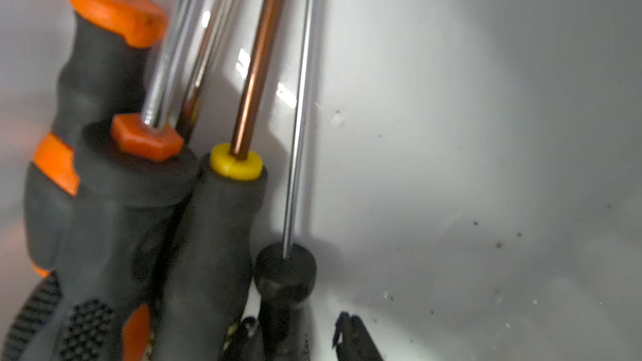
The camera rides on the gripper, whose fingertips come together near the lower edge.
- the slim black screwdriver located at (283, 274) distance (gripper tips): 2 centimetres
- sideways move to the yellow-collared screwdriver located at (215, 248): 2 centimetres left
